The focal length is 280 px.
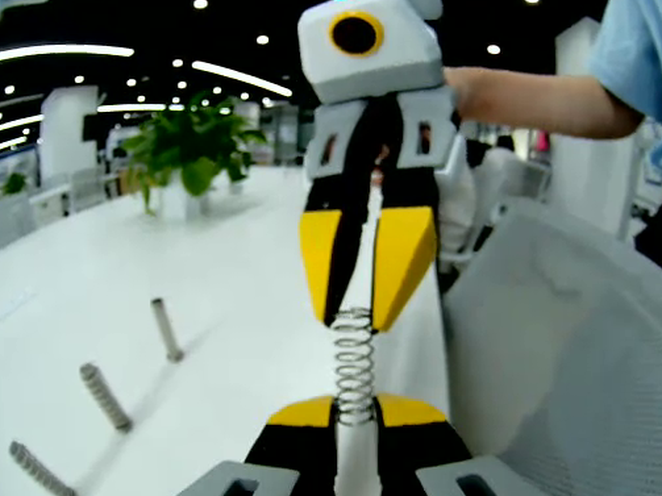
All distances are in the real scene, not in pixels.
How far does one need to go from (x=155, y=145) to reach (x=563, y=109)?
68.7cm

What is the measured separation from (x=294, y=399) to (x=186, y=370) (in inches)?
3.73

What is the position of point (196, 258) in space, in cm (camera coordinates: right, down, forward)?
(-20.7, 1.4, 39.6)

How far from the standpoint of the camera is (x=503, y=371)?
17.0 centimetres

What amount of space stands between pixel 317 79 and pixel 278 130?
5638 millimetres

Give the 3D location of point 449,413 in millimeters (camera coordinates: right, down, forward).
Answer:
(86, 121, 166)

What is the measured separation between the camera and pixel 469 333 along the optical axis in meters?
0.23

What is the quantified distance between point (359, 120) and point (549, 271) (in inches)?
7.44

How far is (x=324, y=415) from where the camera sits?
0.08m

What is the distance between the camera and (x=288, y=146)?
17.281 feet

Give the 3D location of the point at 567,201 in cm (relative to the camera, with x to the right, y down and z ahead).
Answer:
(174.0, -38.1, 150.6)

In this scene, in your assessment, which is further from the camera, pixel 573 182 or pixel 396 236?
pixel 573 182

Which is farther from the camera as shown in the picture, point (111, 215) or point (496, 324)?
point (111, 215)

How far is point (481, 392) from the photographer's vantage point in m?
0.17

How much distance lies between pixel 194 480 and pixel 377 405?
0.12 meters

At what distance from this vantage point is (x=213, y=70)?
411.2cm

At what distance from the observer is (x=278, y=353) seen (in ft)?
0.73

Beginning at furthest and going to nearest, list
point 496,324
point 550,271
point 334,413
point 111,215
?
1. point 111,215
2. point 496,324
3. point 550,271
4. point 334,413

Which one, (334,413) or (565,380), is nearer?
(334,413)

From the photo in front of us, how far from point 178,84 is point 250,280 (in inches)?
239.12

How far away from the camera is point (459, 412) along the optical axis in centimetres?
17.6

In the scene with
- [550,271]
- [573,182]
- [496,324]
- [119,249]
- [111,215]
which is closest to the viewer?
[550,271]

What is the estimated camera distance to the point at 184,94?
4.61 metres
